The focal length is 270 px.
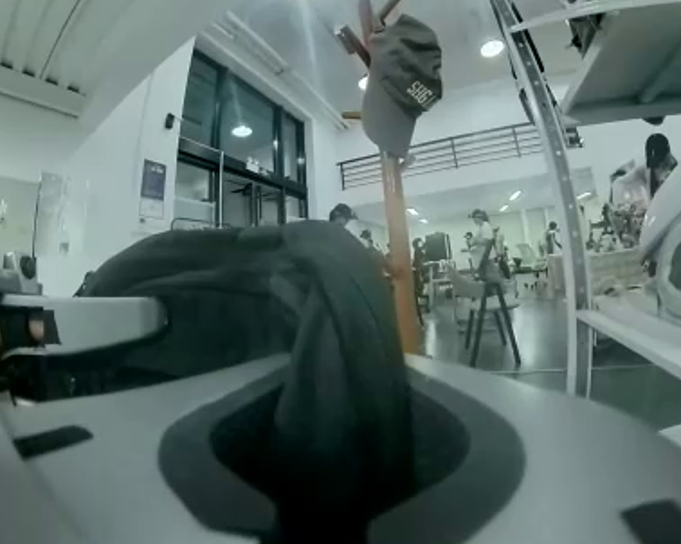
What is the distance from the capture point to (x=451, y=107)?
486.5 centimetres

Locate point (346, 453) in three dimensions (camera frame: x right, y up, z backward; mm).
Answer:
(2, -66, -93)

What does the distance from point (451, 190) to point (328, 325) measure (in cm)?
562.8

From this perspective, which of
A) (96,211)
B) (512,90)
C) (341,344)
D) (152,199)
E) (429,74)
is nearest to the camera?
(341,344)

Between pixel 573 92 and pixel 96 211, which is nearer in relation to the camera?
pixel 573 92

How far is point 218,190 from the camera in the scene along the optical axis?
3.72 m

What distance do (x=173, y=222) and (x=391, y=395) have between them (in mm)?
3587

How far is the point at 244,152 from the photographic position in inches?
165.10

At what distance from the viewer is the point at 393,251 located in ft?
1.37

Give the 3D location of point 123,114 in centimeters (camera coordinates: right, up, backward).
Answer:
(-240.4, 160.1, -216.3)

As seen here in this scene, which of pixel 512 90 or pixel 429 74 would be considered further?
pixel 512 90

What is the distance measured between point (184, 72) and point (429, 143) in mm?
4764

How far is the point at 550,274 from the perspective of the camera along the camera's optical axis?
189.5 cm

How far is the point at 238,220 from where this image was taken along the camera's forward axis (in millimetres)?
4129

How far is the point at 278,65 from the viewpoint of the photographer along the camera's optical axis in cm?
394.9

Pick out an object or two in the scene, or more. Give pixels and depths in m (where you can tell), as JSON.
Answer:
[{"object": "thick black band", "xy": [337, 366]}, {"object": "coat rack", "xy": [397, 247], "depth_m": 0.414}]

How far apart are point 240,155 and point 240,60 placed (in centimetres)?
165.4

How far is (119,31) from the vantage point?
1.09 metres
